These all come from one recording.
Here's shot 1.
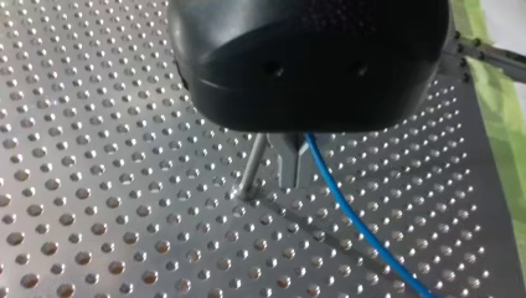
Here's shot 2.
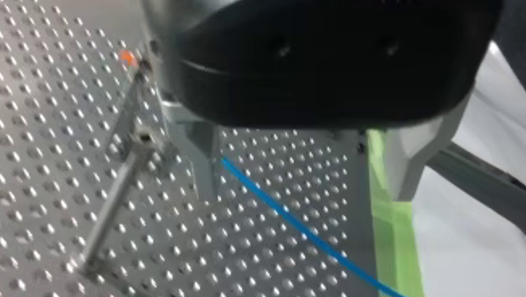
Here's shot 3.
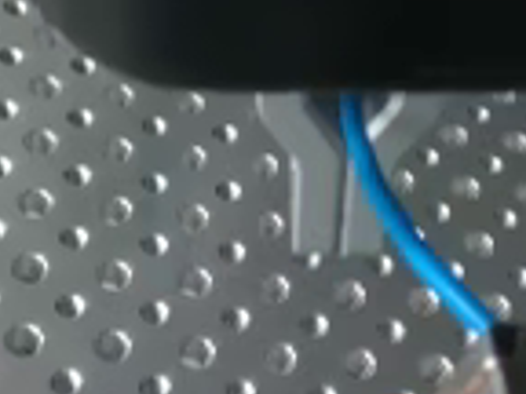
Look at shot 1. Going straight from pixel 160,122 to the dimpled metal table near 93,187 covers 2.9 inches.
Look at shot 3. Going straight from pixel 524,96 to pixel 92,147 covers 5.4 inches.
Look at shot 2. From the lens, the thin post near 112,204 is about 10.3 inches away.
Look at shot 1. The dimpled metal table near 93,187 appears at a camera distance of 9.9 inches.
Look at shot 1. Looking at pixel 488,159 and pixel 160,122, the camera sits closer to pixel 160,122.
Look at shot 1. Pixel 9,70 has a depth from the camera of 11.6 inches.
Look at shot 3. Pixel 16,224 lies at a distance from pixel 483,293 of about 4.8 inches.
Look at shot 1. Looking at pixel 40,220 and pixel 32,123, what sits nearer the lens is pixel 40,220.
